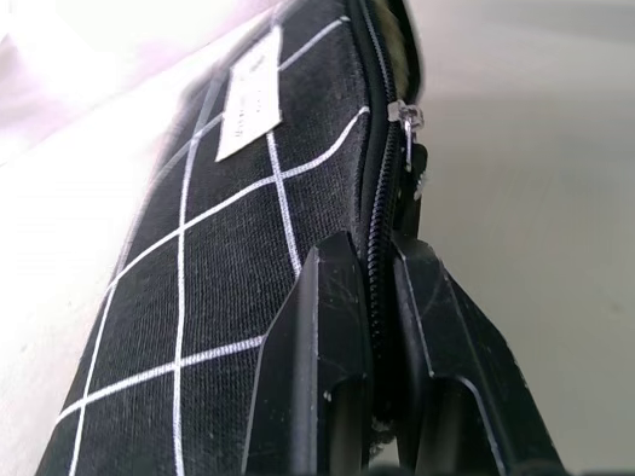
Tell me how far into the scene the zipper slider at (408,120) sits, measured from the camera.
10.2 cm
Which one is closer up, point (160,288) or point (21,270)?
point (160,288)
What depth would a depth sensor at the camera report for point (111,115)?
28.0 cm
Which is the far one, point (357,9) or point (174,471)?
point (357,9)
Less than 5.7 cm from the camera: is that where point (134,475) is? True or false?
false
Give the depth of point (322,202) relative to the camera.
11.1 cm
